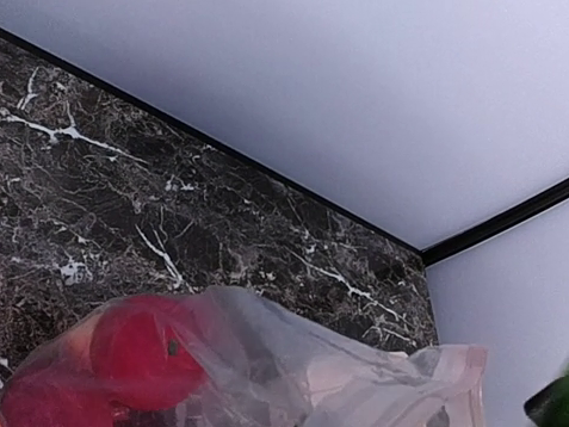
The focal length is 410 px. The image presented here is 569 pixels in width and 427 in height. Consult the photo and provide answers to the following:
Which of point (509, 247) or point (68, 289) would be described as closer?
point (68, 289)

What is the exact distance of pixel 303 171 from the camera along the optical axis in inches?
26.84

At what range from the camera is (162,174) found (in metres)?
0.487

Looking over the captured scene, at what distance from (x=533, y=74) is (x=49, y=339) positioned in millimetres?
694

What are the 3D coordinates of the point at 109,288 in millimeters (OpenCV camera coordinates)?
(-174, 73, 376)

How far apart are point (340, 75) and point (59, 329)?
44.8cm

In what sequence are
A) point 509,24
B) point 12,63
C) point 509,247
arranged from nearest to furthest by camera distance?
1. point 12,63
2. point 509,24
3. point 509,247

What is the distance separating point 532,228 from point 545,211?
0.048 m

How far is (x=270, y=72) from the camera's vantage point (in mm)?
515

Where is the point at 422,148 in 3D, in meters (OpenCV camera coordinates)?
(0.229, -0.108, 0.647)

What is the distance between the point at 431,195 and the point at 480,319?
304 millimetres

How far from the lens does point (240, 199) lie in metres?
0.567

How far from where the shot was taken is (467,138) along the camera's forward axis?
62.9 cm

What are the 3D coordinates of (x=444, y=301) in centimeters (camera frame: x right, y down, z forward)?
(36.9, 20.4, 88.5)

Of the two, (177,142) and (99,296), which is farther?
(177,142)

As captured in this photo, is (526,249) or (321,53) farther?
(526,249)

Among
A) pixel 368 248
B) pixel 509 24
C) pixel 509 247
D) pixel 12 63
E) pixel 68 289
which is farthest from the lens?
pixel 509 247

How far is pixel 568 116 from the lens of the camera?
58.1 centimetres

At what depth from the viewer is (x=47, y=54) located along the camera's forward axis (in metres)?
0.433

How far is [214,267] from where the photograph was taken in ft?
1.582

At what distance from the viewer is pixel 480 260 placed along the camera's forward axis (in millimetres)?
853

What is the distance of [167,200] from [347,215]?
0.397m

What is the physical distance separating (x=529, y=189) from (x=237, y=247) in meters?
0.625
